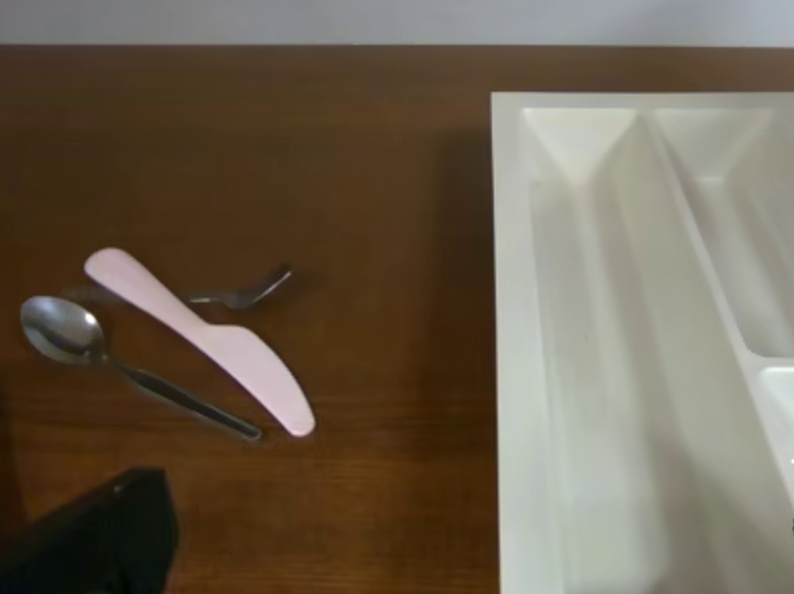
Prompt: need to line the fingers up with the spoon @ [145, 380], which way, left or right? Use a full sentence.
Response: To grasp the spoon @ [145, 380], the jaws have to slide left.

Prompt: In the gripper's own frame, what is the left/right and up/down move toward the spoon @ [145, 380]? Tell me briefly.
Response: Shift 158 mm to the left and 108 mm down.

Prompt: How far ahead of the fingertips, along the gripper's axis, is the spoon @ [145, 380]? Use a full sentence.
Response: Moving straight along its axis, the tool tip reaches the level of the spoon @ [145, 380] after 176 mm.

